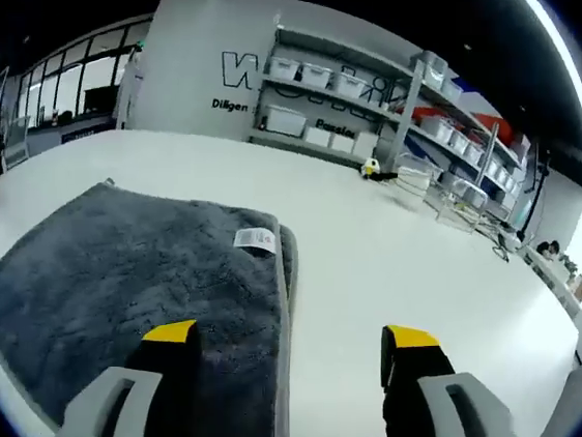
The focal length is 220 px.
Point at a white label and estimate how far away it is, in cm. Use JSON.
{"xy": [251, 237], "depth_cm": 25.4}
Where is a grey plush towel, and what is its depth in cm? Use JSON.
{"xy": [122, 263], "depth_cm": 17.8}
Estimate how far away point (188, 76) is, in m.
2.016
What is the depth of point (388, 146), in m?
2.205
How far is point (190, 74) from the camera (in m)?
2.005
